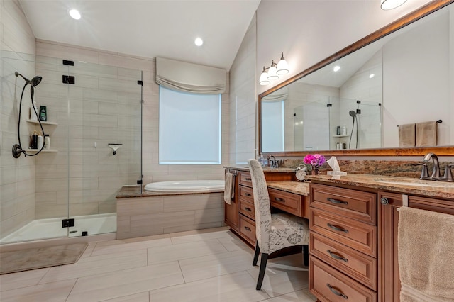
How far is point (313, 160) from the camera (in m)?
1.95
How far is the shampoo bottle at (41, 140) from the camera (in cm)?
289.5
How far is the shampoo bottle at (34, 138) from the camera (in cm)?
287.7
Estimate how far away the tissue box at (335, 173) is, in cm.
174.1
